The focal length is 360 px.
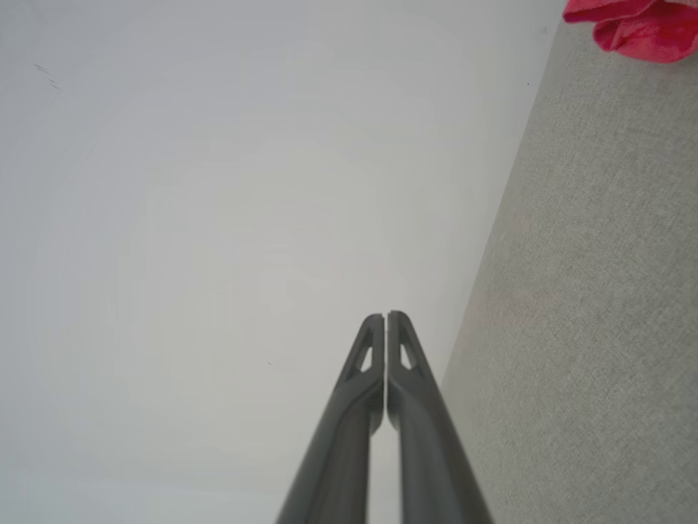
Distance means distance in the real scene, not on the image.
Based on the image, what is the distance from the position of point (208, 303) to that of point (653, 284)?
26.96 inches

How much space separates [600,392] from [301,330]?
0.591 metres

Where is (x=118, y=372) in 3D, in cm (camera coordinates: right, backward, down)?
(-49.2, -79.4, 23.6)

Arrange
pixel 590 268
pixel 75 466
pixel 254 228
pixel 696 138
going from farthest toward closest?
1. pixel 75 466
2. pixel 254 228
3. pixel 590 268
4. pixel 696 138

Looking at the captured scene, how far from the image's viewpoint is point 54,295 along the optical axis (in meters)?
0.711

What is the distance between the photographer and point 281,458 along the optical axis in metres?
0.902

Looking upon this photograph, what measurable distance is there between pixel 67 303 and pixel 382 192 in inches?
25.14

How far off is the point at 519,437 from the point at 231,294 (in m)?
0.556

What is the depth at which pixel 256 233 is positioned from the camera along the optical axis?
63.8 cm

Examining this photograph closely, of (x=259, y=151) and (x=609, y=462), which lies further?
(x=259, y=151)

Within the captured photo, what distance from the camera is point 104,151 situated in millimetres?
582

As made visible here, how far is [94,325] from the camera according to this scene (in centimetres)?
73.8

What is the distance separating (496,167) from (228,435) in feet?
2.709

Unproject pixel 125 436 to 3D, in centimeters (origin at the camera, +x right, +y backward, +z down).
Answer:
(-54.5, -90.1, 42.6)

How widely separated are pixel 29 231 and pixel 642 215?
2.802 ft

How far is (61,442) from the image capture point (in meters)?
0.926

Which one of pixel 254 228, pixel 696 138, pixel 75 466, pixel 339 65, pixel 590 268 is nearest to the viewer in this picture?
pixel 696 138

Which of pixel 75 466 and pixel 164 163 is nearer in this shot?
pixel 164 163

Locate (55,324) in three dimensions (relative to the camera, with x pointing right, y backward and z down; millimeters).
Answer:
(-586, -745, 126)

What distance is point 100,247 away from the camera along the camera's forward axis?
0.659 metres

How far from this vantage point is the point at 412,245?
2.091 feet

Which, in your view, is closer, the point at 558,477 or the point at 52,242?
the point at 558,477

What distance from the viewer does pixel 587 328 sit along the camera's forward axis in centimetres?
20.4
